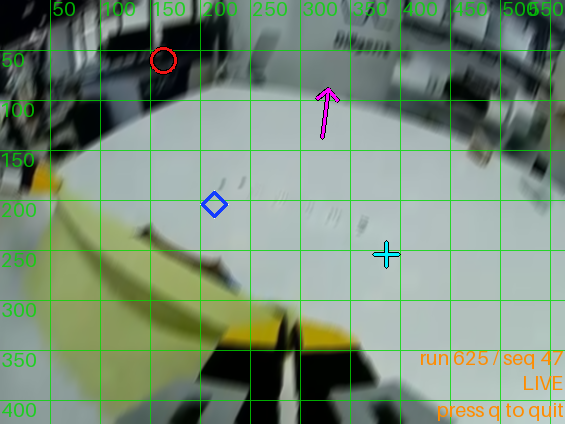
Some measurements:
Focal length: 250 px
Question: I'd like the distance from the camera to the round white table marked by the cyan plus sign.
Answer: 30.2 cm

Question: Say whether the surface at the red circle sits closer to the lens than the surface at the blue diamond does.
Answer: nope

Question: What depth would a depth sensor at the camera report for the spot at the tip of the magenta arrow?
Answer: 225.6 cm

